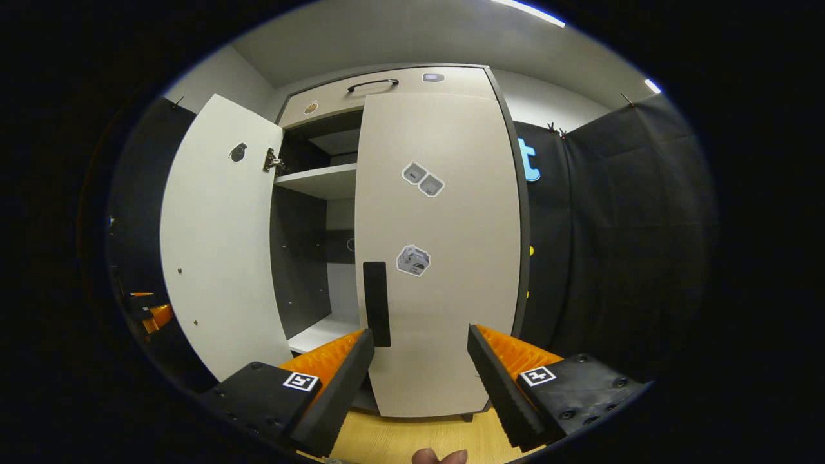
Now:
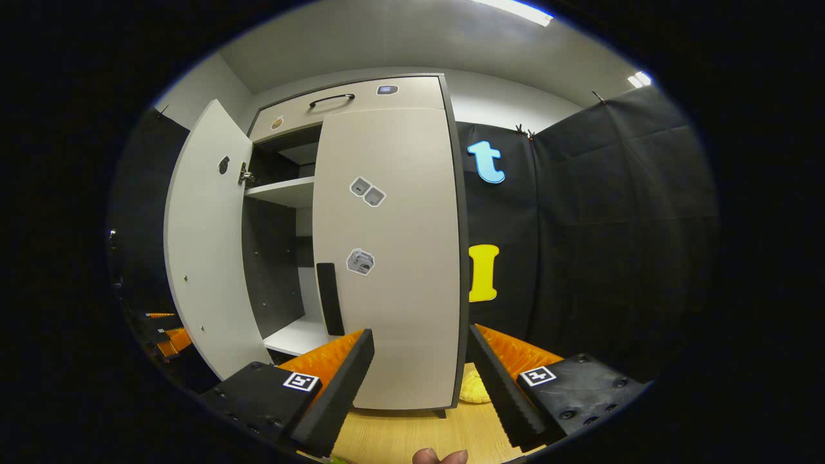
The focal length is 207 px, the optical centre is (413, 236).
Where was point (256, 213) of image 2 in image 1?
[284, 203]
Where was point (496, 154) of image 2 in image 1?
[531, 152]
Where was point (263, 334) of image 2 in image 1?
[287, 334]
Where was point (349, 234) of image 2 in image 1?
[400, 227]
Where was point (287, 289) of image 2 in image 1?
[314, 286]
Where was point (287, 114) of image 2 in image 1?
[321, 99]
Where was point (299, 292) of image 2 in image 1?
[327, 290]
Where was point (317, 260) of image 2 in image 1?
[362, 258]
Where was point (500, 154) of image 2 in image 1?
[534, 152]
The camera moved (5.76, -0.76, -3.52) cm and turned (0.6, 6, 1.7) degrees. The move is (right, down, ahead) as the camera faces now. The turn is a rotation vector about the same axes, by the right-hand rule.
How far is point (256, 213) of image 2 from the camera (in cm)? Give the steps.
In image 1: (284, 203)
Lens distortion: too large to triangulate
Depth by eye ≈ 43.1 cm
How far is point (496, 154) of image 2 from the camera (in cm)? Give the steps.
In image 1: (531, 152)
Lens distortion: too large to triangulate
Depth by eye ≈ 101.6 cm
